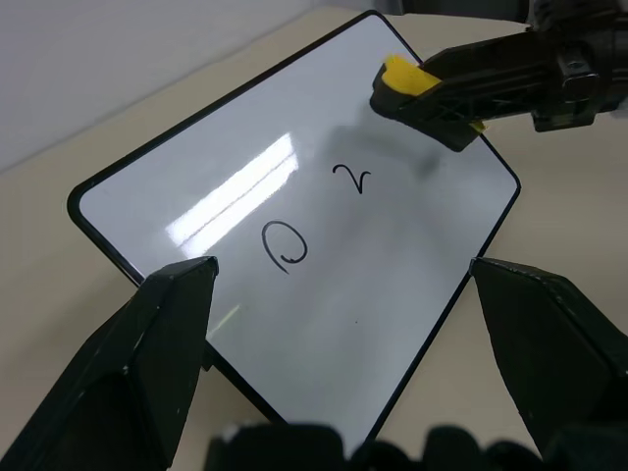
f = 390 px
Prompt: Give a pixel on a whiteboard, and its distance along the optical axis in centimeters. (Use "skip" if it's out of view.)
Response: (294, 226), 22.8 cm

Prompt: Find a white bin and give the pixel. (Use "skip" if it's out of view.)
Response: skip

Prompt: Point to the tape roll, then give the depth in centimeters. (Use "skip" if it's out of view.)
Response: skip

